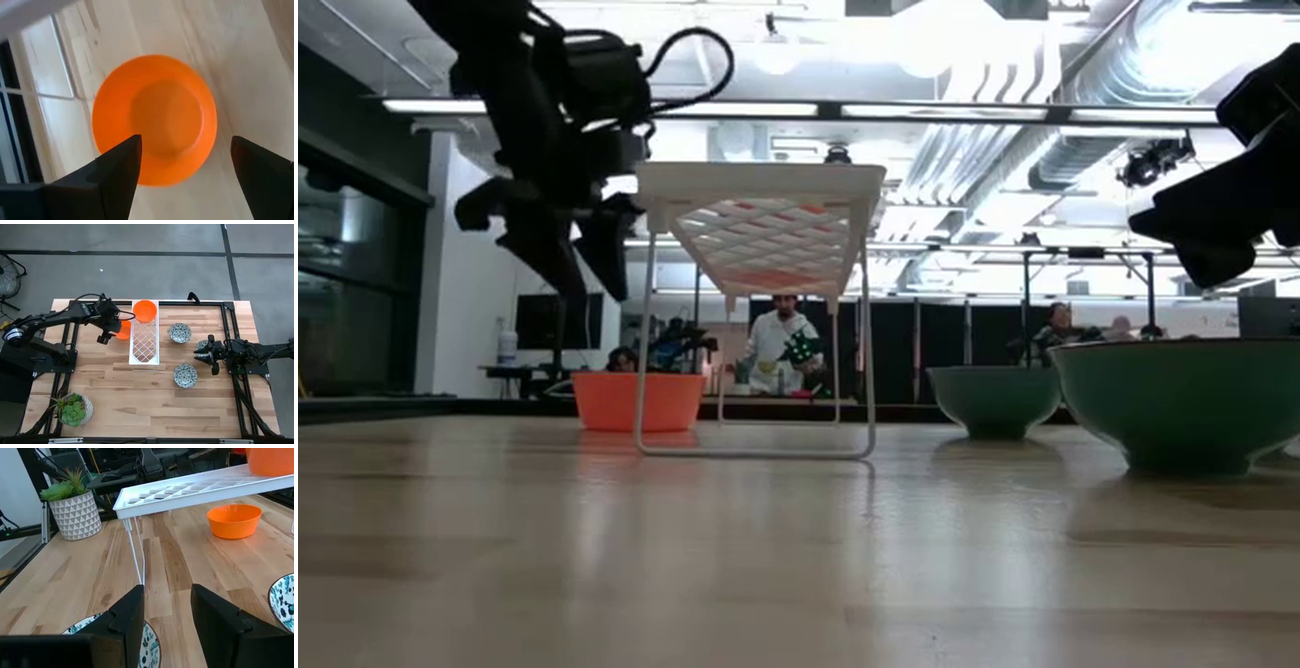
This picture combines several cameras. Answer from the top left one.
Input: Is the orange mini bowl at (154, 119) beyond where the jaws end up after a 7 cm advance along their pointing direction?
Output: yes
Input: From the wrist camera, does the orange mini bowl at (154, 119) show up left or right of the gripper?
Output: Looks like left.
